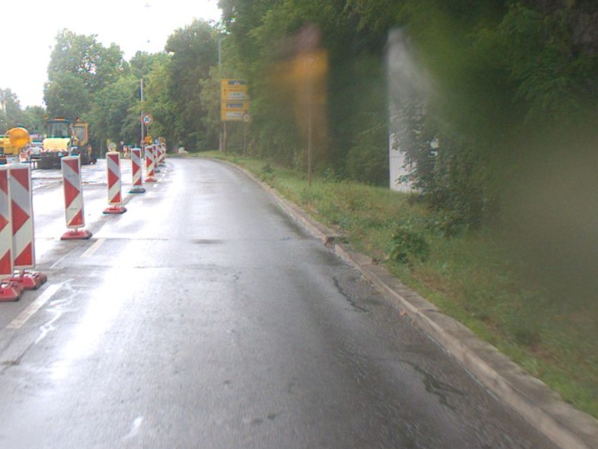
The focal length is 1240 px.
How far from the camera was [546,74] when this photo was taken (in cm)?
1471

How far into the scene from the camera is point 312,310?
11.5m

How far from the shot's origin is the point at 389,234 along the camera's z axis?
58.6 ft

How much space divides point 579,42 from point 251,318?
806 cm

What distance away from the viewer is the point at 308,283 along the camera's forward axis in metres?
13.6

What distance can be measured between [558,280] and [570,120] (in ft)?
15.1

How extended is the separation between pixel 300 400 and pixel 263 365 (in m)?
1.10

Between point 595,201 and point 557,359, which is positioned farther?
point 595,201

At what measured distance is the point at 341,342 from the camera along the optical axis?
9858 millimetres

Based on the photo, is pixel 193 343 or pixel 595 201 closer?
pixel 193 343

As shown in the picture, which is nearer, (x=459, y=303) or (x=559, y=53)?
(x=459, y=303)

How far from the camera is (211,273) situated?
1457 cm

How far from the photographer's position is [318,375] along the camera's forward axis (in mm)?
8409

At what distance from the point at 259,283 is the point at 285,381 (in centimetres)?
524

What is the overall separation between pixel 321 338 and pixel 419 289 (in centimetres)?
242

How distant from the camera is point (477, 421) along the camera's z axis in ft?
23.2

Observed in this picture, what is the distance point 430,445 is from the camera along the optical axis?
21.9 ft

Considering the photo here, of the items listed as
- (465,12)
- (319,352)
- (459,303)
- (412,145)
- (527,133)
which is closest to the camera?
(319,352)

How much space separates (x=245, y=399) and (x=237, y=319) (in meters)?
3.23

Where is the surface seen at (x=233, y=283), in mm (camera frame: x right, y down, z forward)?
(-702, 608, 13398)

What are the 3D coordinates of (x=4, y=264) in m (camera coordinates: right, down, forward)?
(-2.94, 0.38, 12.27)

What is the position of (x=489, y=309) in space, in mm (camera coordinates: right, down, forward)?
(1558, 660, 10270)

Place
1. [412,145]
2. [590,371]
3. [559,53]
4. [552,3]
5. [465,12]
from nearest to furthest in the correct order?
[590,371], [559,53], [552,3], [465,12], [412,145]
